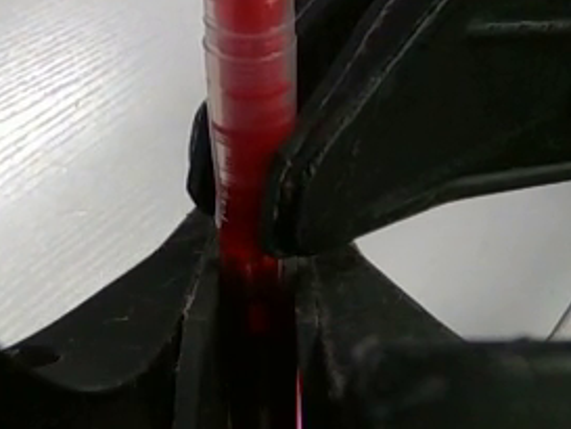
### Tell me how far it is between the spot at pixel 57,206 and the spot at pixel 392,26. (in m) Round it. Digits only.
0.31

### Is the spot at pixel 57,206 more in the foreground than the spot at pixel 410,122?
no

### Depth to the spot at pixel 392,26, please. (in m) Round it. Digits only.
0.10

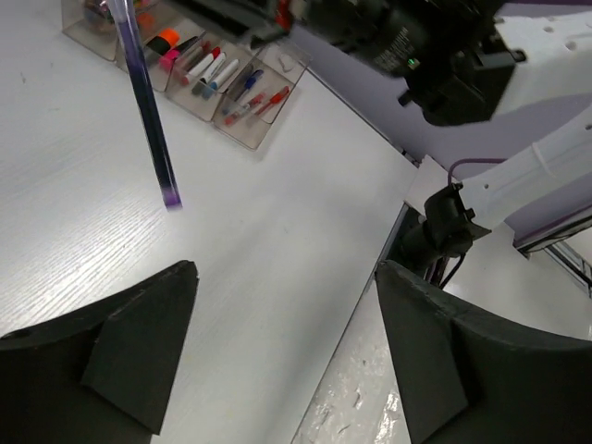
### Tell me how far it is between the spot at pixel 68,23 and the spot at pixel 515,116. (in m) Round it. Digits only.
0.75

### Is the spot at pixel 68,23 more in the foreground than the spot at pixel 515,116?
yes

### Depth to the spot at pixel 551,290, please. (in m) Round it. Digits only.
0.78

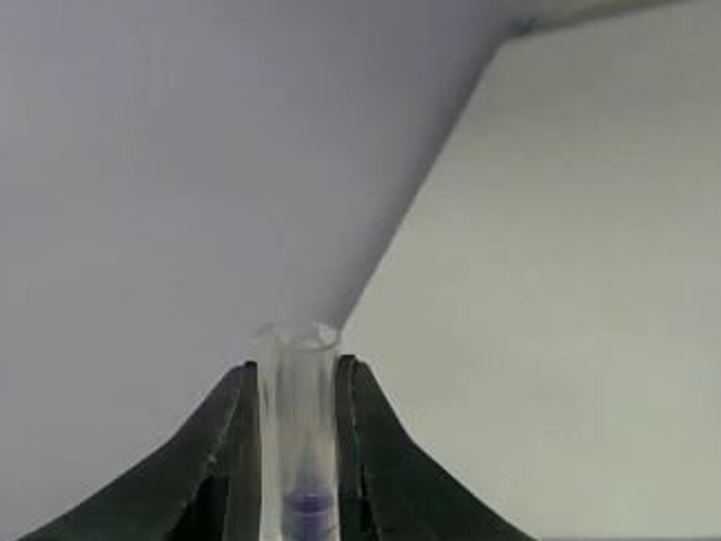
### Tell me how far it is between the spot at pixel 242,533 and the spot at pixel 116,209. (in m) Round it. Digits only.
0.61

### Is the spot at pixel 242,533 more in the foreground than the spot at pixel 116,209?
yes

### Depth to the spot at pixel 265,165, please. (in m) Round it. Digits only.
0.74

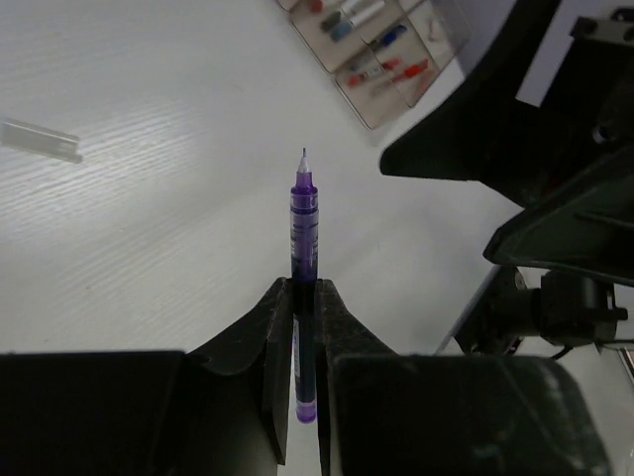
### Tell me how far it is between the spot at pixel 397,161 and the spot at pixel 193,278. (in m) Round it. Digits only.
0.18

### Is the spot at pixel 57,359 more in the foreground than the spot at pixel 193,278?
yes

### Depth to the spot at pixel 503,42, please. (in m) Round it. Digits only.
0.20

